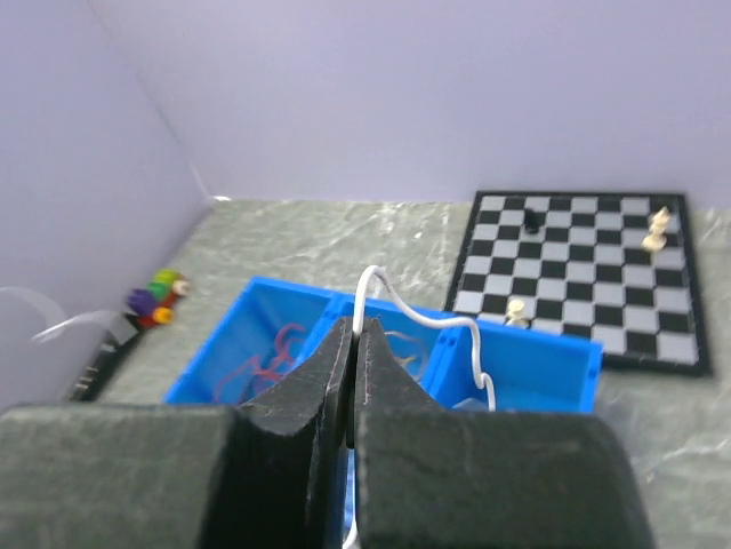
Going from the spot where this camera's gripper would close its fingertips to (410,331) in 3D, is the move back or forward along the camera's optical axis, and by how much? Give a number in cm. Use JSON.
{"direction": "forward", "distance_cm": 40.4}

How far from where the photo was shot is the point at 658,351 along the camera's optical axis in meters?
0.518

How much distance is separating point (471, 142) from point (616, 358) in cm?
39.2

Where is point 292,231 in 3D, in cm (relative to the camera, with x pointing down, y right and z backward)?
(-8.0, -16.0, -88.1)

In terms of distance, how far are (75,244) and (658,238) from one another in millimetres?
927

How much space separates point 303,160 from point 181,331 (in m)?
0.389

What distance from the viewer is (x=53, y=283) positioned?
0.747 meters

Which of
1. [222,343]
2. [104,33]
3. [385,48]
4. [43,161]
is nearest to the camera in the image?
[222,343]

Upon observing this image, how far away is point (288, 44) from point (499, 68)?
0.329 metres

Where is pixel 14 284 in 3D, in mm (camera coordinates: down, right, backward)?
(18, -563, -694)

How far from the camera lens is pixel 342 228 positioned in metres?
0.848

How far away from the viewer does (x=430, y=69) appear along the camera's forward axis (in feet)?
2.160

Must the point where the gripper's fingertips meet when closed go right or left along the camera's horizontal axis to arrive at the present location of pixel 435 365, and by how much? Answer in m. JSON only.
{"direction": "right", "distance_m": 0.070}

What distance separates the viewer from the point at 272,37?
70.4cm

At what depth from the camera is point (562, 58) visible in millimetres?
587

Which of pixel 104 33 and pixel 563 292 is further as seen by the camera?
pixel 104 33

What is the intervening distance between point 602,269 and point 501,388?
0.734 feet

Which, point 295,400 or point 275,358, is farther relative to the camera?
point 275,358

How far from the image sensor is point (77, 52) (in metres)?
0.756

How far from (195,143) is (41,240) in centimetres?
35.4

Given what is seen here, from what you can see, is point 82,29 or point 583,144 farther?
point 82,29

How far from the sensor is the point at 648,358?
515mm

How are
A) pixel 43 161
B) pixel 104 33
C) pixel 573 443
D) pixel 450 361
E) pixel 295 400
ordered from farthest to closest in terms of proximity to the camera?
1. pixel 104 33
2. pixel 43 161
3. pixel 450 361
4. pixel 295 400
5. pixel 573 443

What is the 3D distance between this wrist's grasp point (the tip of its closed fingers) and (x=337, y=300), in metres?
0.424

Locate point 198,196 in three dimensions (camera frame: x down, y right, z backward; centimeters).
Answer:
(-17.6, -40.7, -103.3)

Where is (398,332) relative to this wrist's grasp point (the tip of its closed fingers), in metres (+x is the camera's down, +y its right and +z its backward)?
(0.057, 0.035, -0.416)

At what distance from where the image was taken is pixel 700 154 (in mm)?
620
